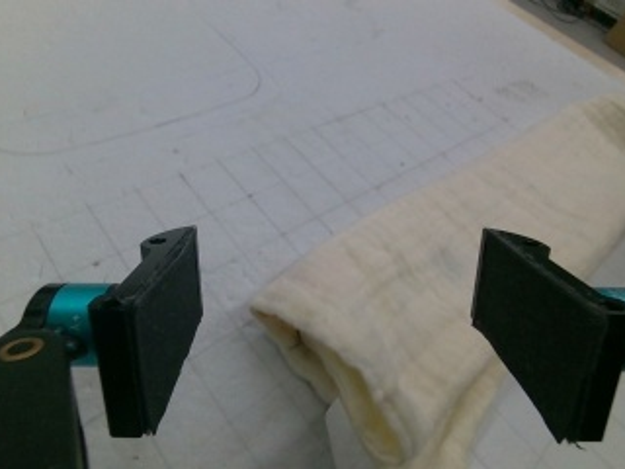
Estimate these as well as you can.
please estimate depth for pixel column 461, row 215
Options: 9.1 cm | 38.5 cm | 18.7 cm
18.7 cm
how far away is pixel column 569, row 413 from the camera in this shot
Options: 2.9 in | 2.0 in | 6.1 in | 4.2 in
2.9 in
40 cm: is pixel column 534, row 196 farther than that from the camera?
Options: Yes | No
No
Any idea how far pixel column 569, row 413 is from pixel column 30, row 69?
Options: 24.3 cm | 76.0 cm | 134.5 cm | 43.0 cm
24.3 cm
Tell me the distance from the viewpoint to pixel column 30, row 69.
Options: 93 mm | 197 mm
197 mm
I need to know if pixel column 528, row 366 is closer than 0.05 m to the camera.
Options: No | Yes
No
